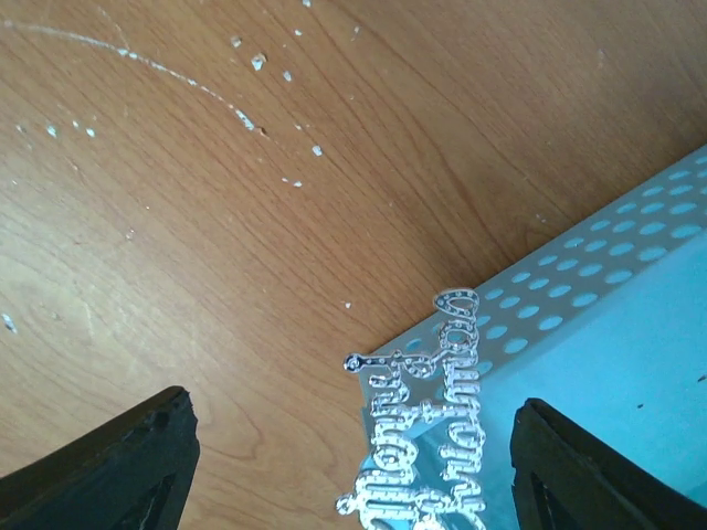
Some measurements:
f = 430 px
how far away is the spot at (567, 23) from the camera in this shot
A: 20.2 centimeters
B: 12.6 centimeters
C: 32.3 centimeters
A
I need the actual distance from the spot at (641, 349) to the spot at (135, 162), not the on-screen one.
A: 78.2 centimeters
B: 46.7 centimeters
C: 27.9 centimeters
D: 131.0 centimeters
C
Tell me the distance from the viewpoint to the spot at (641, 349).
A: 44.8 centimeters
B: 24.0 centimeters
B
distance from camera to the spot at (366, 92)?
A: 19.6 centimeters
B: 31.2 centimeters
A
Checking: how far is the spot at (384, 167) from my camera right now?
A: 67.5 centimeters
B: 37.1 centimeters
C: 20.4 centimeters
C
